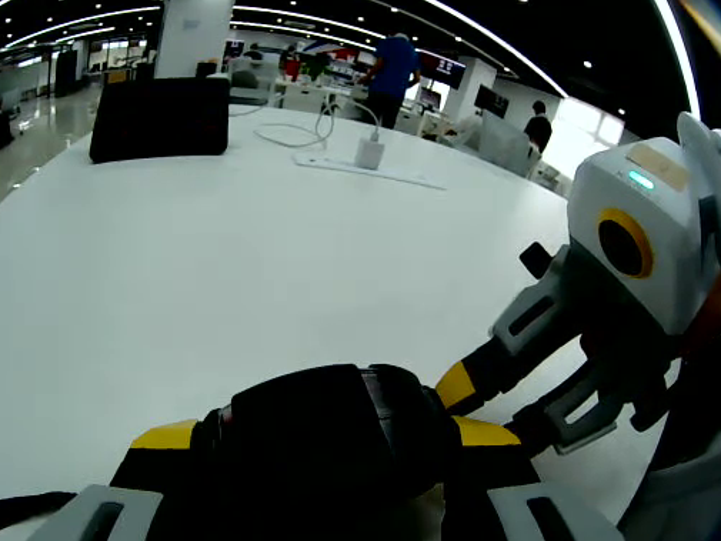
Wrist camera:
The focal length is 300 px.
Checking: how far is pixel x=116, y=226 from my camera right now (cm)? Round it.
21 centimeters

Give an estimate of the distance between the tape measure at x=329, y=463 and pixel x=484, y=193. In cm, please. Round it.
71 centimeters

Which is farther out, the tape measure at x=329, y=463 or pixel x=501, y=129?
pixel x=501, y=129

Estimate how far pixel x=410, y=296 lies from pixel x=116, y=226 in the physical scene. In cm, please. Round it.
28 centimeters

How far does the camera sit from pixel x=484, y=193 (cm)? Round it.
66 centimeters

